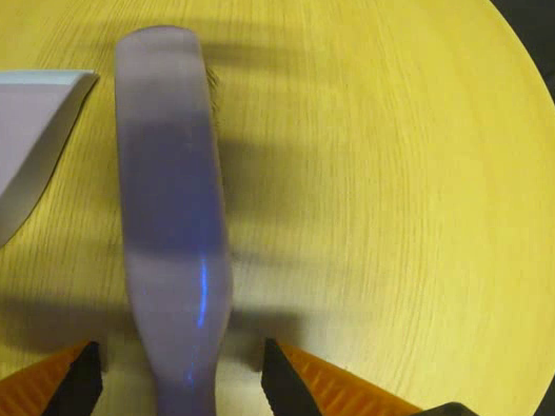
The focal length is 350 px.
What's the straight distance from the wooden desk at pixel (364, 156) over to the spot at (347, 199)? 2.8 cm
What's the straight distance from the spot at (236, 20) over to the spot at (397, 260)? 17.5 cm
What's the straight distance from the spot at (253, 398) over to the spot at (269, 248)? 8.1 cm
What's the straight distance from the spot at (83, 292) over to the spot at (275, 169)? 11.1 cm
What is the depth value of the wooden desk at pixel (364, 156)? 16.7 cm
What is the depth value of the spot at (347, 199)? 16.0 cm
